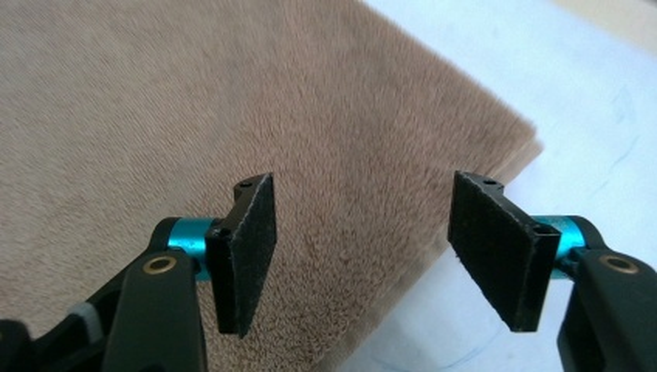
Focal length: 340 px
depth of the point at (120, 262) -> 115 mm
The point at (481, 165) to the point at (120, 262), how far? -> 132 mm
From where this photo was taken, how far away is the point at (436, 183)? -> 119 mm
